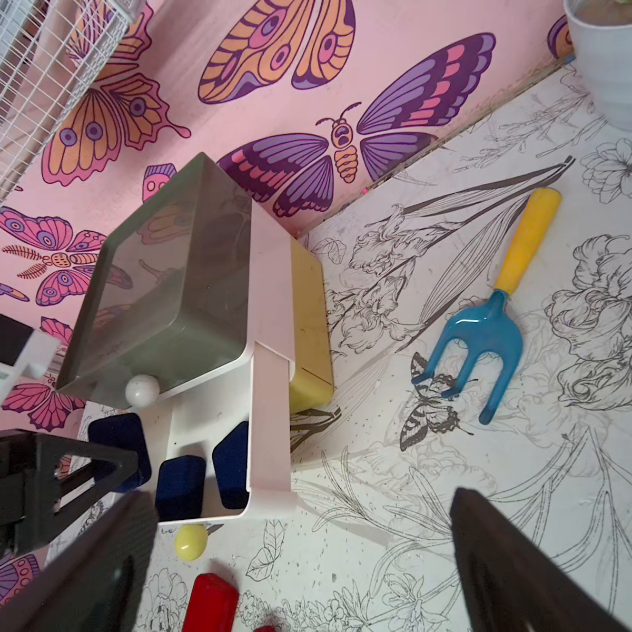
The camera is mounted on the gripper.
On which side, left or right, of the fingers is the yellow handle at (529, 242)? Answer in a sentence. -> In this image, the yellow handle at (529, 242) sits on the gripper's right.
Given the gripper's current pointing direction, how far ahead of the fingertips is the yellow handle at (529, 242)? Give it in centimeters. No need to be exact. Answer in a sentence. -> In the gripper's forward direction, the gap from the tips to the yellow handle at (529, 242) measures 26 cm.
